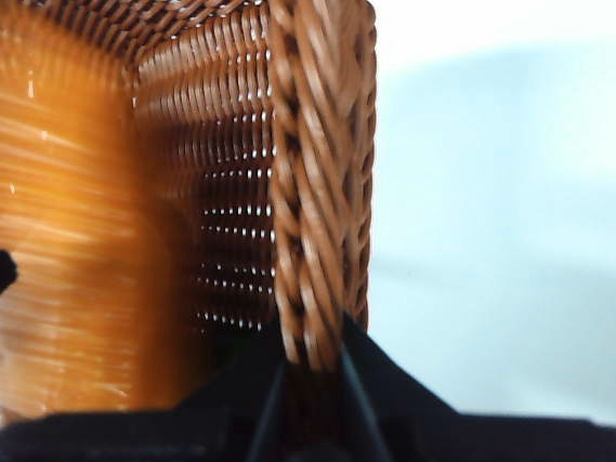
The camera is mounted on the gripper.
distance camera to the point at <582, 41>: 12.4 in.
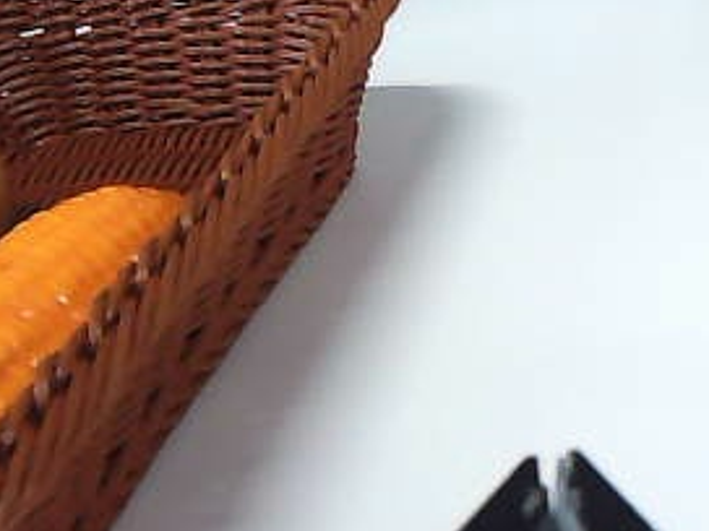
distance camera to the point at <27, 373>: 10.9 in.
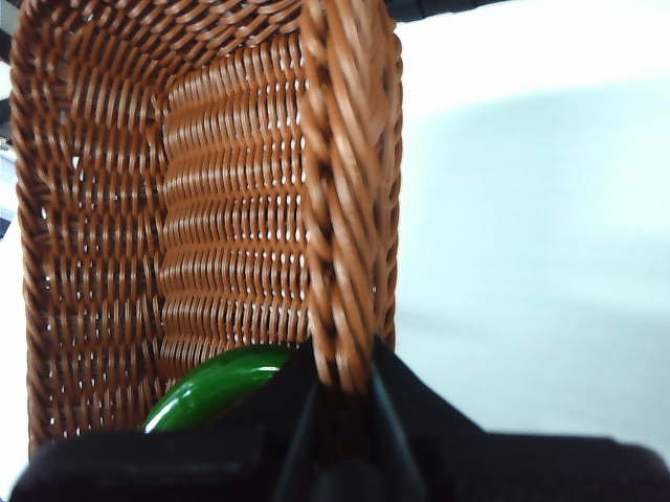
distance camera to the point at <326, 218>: 4.2 in.
